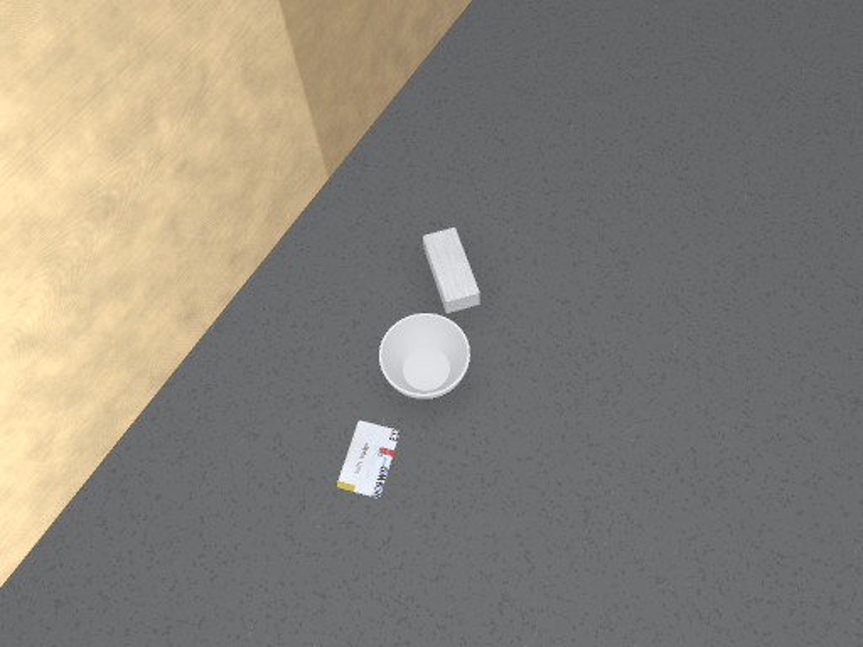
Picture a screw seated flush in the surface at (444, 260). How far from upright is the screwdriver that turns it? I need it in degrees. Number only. 1
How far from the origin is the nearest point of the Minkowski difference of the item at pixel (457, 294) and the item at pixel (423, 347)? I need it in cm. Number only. 3.4
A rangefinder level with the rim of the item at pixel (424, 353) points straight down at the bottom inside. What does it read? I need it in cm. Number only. 4.7
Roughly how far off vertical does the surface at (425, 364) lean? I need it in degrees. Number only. 90
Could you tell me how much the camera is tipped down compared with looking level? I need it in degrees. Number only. 63
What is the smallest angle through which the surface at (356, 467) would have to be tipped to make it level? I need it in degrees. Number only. 0
